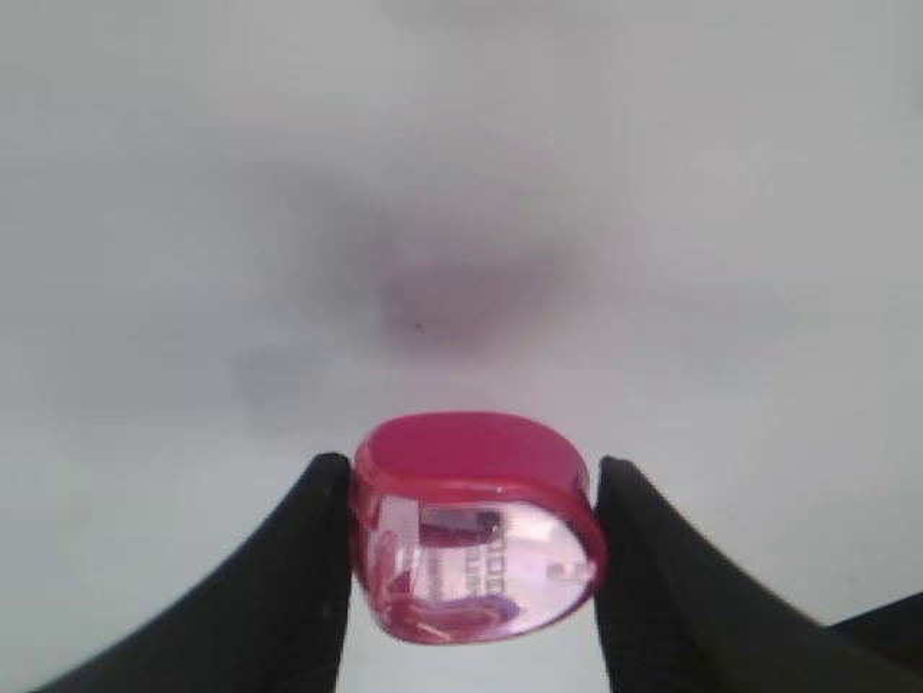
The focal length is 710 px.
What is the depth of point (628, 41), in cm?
10.6
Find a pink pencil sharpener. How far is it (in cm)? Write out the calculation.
Location: (476, 527)
Edges: (354, 528), (600, 528)
Apparent size = 600 − 354 = 246 px
Actual size ≈ 3.5 cm
Distance from the camera = focal length × actual size / apparent size = 710 × 3.5 / 246 = 10.1 cm
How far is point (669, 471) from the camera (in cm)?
15.5
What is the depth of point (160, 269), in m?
0.121
